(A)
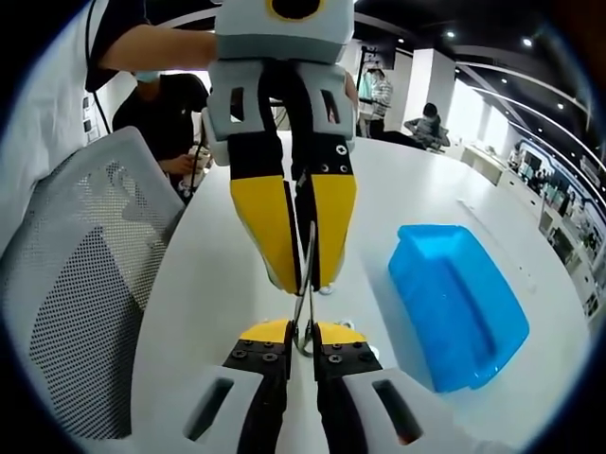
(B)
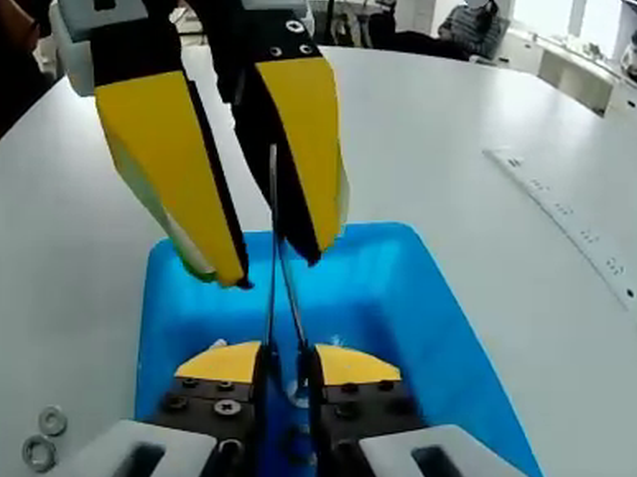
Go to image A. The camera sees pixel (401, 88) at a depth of 297.6 cm.
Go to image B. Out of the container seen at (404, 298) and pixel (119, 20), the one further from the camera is the container seen at (404, 298).
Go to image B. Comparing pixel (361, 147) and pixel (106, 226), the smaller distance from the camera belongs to pixel (106, 226).
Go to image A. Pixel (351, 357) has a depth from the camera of 7.0 cm.
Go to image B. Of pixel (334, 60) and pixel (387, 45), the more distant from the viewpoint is pixel (387, 45).
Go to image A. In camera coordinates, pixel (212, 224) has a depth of 23.9 cm.
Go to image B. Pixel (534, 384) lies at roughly 16.2 cm from the camera.
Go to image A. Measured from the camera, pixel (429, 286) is 14.1 cm away.
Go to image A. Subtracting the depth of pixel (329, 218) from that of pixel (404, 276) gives 9.7 cm.
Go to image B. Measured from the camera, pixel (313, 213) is 8.3 cm away.
